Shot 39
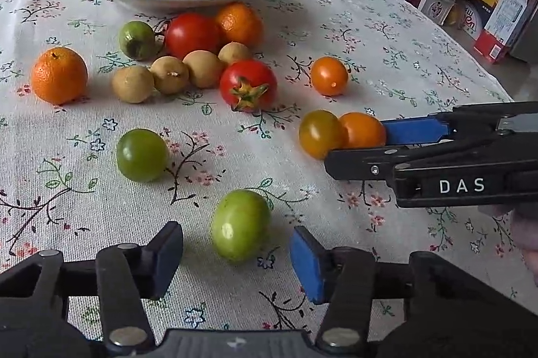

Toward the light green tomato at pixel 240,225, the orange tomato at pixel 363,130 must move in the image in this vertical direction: down.
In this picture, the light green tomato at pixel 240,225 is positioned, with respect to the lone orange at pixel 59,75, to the right.
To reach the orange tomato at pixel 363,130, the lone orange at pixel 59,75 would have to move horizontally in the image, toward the right.
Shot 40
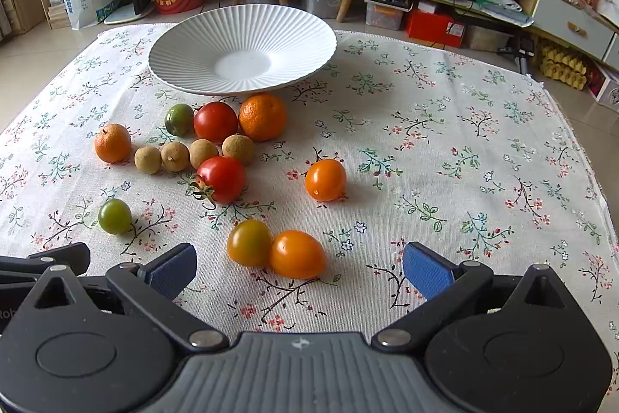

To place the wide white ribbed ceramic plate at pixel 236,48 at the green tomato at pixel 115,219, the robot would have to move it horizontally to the left in the image.
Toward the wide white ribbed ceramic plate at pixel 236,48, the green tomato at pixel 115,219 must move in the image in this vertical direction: up.
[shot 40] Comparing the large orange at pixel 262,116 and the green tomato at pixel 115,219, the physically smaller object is the green tomato.
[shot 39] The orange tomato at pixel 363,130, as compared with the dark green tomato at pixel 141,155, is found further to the right in the image.
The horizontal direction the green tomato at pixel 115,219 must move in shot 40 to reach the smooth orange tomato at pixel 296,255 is right.
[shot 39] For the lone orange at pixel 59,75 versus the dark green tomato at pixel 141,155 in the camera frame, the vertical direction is up.
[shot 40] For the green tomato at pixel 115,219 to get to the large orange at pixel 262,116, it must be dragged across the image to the right.
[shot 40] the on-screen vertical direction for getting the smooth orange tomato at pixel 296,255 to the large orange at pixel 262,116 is up
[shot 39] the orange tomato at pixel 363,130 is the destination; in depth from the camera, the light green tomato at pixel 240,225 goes farther
